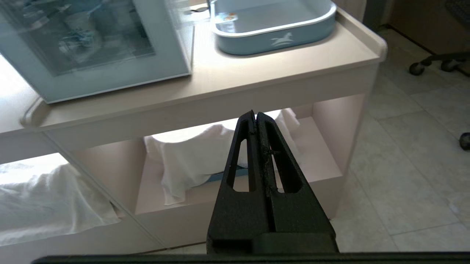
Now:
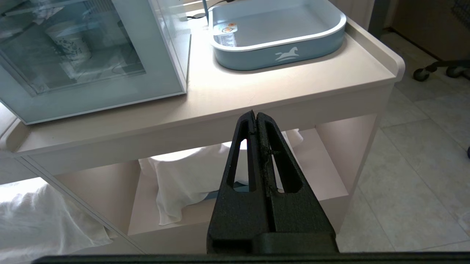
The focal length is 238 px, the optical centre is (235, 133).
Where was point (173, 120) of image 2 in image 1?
[180, 97]
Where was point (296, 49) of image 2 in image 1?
[290, 34]
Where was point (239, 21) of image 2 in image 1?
[239, 12]
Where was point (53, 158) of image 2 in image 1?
[71, 134]
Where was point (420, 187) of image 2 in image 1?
[413, 174]
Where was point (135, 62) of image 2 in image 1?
[144, 47]
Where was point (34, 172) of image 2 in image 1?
[53, 148]
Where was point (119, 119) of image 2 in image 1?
[130, 98]
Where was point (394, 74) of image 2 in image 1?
[378, 55]
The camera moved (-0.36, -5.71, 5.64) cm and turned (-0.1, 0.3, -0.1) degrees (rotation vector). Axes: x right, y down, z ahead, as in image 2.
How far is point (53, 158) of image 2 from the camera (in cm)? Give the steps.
In image 1: (71, 134)
Lens distortion: small
Corrected for the turn = (71, 134) rotated by (0.1, -0.3, 0.1) degrees = (69, 133)
Parallax in y = 133 - 158 = -25 px
Pixels from centre = 133 - 133 = 0 px
Depth = (focal length × move down - pixels from centre × move ahead) / parallax = (238 × (-5.71) - 0 × 5.64) / (-25) = (-1358.98 - 0) / (-25) = -1358.98 / (-25) = 54.4 cm
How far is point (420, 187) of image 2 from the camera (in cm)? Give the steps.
In image 1: (413, 174)
Lens distortion: small
Corrected for the turn = (413, 174) rotated by (0.1, -0.3, 0.1) degrees = (411, 174)
Parallax in y = 174 - 187 = -13 px
Pixels from centre = 174 - 133 = 41 px
Depth = (focal length × move down - pixels from centre × move ahead) / parallax = (238 × (-5.71) - 41 × 5.64) / (-13) = (-1358.98 - 231.24) / (-13) = -1590.22 / (-13) = 122.3 cm
